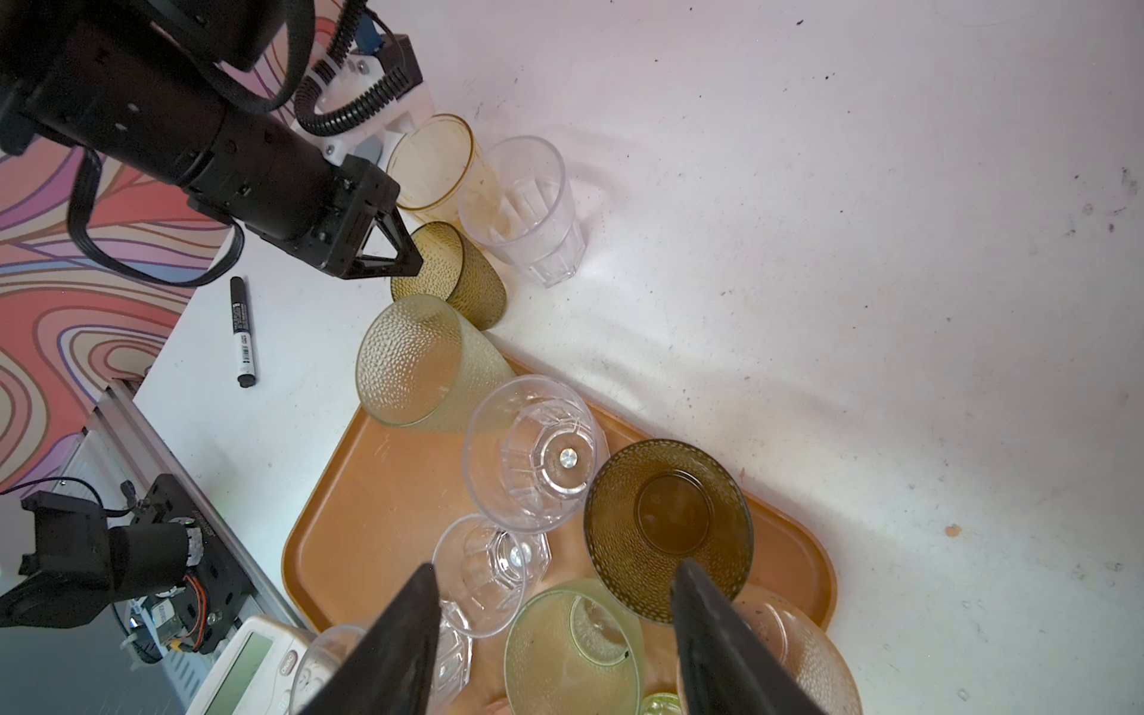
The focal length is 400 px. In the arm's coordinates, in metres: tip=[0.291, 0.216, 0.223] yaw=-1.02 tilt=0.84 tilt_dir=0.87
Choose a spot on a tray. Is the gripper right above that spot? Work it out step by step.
Tray: at (391, 493)
Where the gripper would land: (622, 539)
Offset right in the image: about -0.219 m
Offset up in the image: about 0.024 m
Image right, in the arm's axes = (cos(yaw), sin(yaw)) = (cos(-1.02), sin(-1.02)) = (0.523, -0.852)
Image up, in the arm's axes = (-sin(yaw), cos(yaw)) = (0.852, 0.523)
Move = offset right * image right + offset up * image up = -0.219 * (0.523, -0.852) + 0.024 * (0.852, 0.523) = (-0.094, 0.199) m
Target = tip + move = (0.291, 0.216) + (-0.094, 0.199) = (0.197, 0.415) m
Length of the move = sqrt((-0.094)^2 + 0.199^2) = 0.220 m
Lined up (within 0.02 m)? 0.220 >= 0.02, so no
